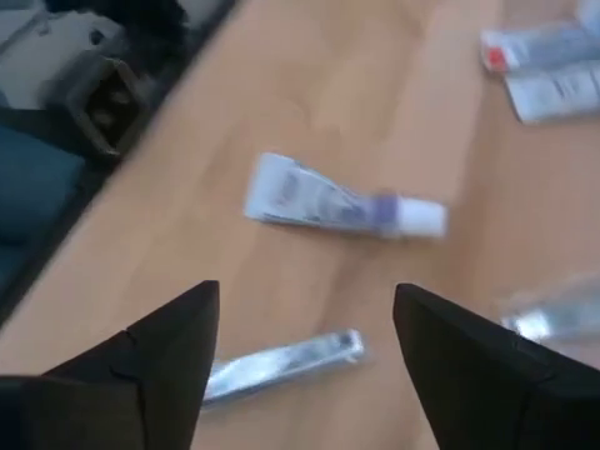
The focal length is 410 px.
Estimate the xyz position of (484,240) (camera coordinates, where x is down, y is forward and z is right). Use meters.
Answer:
(0.007, 0.199, 0.088)

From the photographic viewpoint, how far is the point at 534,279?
0.186 meters

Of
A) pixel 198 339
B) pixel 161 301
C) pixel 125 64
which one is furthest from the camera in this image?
pixel 125 64

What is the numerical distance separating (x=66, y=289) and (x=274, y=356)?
0.385 feet

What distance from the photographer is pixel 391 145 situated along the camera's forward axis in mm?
235

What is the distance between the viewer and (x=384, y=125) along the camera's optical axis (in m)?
0.243

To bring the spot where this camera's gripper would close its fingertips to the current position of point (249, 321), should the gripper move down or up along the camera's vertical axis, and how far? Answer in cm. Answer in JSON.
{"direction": "down", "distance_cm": 2.5}

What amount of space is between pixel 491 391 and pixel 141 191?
0.210 metres

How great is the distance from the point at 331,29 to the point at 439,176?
150mm

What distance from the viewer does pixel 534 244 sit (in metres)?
0.195

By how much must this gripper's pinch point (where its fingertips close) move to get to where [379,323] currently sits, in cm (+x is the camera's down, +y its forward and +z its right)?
(2.4, 7.2, 3.0)

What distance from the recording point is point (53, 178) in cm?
28.3

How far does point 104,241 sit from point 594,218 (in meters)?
0.248

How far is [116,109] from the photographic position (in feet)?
0.755

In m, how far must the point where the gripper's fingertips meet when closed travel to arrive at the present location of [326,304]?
0.080

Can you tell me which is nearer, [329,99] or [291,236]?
[291,236]

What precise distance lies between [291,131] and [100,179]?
120mm

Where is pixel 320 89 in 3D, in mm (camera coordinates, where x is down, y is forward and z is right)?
(-88, 265, 13)

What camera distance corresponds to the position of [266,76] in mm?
277

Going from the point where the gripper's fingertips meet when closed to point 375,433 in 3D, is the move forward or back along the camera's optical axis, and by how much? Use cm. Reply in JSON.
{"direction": "forward", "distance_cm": 4.9}

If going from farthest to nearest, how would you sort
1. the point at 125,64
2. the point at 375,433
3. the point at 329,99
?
the point at 329,99 > the point at 125,64 > the point at 375,433

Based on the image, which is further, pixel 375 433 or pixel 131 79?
pixel 131 79

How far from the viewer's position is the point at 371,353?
6.87 inches

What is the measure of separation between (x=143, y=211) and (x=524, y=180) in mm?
205

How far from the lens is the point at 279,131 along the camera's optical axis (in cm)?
24.9

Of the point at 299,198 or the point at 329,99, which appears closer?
the point at 299,198

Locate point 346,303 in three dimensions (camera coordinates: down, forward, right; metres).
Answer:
(0.036, 0.187, 0.021)
